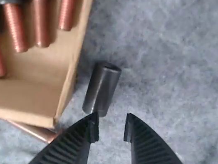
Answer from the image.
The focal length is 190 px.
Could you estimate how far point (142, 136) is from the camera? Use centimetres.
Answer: It's roughly 10.4 cm from the lens.
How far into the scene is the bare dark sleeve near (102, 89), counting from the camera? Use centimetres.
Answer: Somewhere near 12.8 cm.
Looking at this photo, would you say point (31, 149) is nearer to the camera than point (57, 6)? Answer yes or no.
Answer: no
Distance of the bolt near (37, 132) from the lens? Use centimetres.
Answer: It's roughly 14.4 cm from the lens.
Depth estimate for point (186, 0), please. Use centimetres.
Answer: 12.3 cm from the camera.
